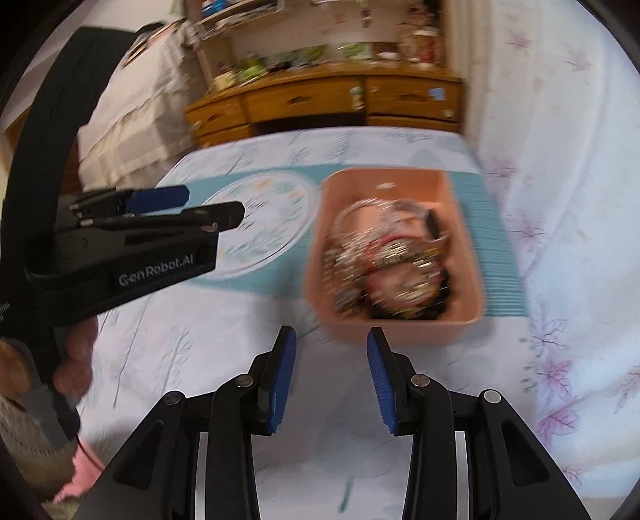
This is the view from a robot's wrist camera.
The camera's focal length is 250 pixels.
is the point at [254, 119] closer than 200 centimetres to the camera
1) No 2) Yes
2)
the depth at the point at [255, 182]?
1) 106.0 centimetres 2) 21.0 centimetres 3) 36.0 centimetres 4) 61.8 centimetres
3)
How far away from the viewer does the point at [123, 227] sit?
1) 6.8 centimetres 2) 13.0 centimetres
1)
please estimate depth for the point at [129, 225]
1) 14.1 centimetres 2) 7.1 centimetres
2)
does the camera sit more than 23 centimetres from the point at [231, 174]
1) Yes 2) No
1)
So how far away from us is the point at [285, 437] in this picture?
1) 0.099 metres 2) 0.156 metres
2)
